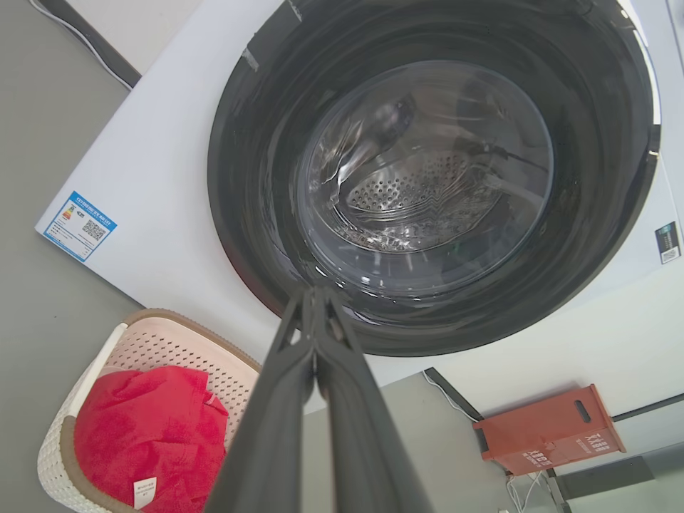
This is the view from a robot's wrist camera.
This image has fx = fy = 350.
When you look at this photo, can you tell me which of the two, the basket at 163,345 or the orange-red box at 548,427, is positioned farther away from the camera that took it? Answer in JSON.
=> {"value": "orange-red box"}
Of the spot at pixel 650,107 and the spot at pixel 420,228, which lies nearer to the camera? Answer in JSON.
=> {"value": "spot at pixel 650,107"}
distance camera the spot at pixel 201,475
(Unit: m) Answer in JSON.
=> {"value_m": 0.429}
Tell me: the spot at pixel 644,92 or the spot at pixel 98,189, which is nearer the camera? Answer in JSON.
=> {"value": "spot at pixel 644,92"}
